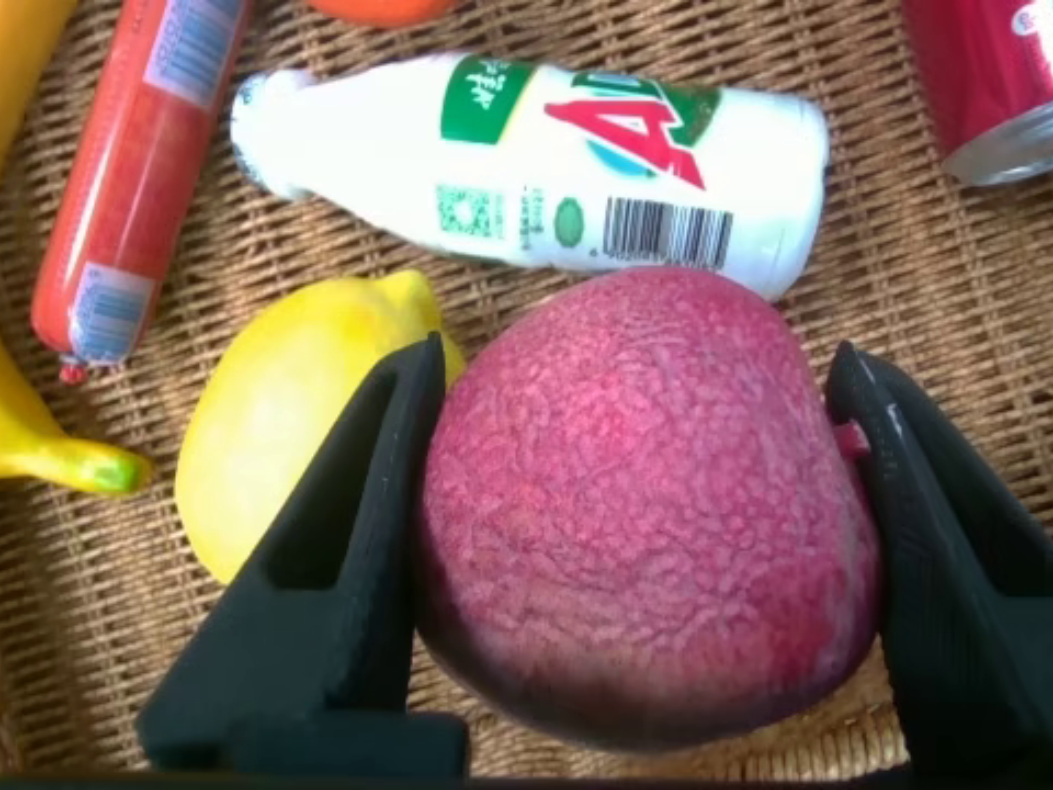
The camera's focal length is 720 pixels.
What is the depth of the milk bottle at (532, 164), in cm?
17.8
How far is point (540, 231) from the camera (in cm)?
17.0
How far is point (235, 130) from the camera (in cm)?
18.1
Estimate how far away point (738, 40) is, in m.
0.210
